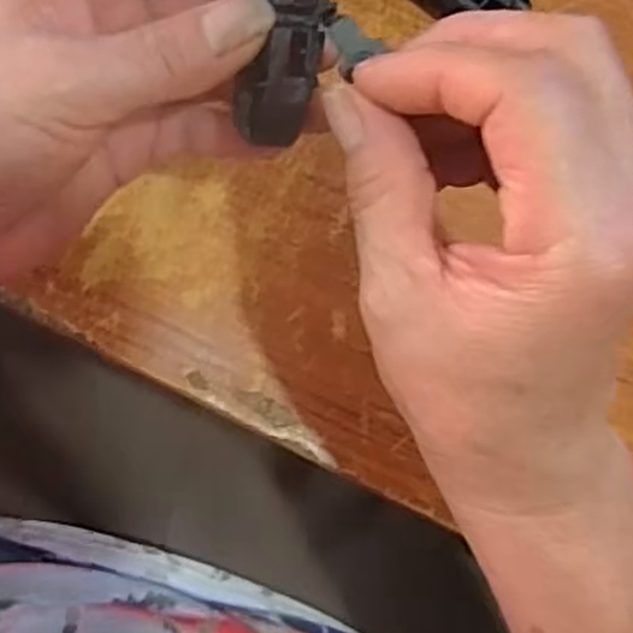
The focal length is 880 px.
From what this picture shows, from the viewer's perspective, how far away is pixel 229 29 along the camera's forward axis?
9.22 inches

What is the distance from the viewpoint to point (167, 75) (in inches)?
9.06

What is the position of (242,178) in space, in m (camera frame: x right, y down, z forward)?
(-0.030, -0.054, 0.338)

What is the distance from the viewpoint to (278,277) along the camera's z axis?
1.106 feet

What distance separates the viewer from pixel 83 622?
356 millimetres

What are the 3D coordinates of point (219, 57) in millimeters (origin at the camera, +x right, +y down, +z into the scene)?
(-27, -71, 235)

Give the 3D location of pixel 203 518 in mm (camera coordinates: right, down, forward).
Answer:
(-57, 99, 436)

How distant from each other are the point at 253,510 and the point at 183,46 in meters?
0.269

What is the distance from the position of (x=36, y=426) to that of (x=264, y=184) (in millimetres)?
169

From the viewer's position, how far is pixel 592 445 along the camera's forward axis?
24.8 centimetres

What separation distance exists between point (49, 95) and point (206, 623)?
0.810 ft

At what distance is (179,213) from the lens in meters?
0.332

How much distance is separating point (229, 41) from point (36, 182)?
0.214ft

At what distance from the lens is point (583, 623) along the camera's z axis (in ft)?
0.817

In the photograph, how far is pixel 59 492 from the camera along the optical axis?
0.413 m

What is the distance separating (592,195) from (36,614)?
0.274m

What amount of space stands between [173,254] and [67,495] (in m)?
0.153

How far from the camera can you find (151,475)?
1.413ft
